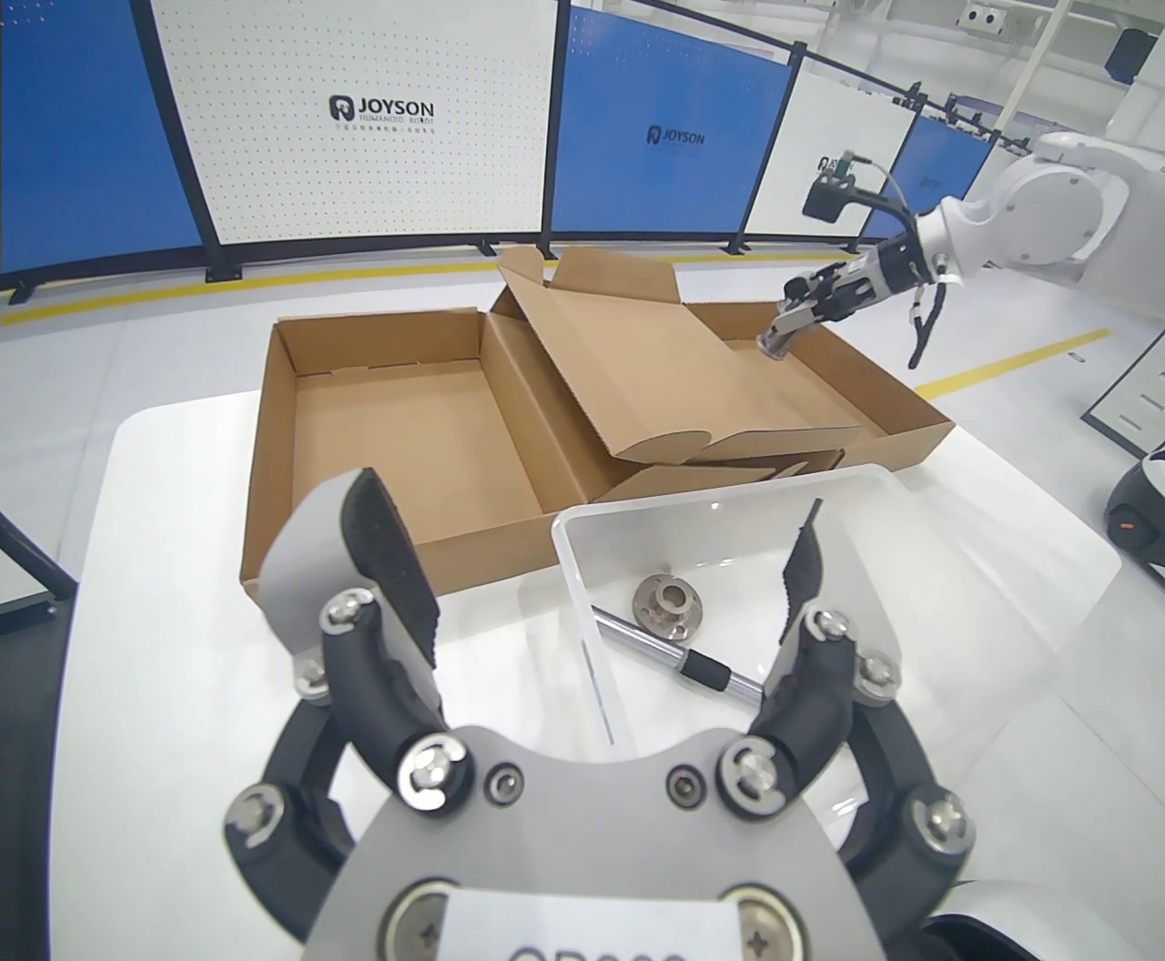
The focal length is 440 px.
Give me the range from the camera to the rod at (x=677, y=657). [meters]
It's about 0.324 meters away.

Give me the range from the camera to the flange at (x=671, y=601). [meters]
It's about 0.347 meters away.

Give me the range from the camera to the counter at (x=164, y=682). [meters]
It's about 0.281 meters away.

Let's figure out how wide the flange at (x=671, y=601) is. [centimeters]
Around 5.6 centimeters, I'd say.

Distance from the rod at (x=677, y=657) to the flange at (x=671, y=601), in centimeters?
It's about 4.3 centimeters.

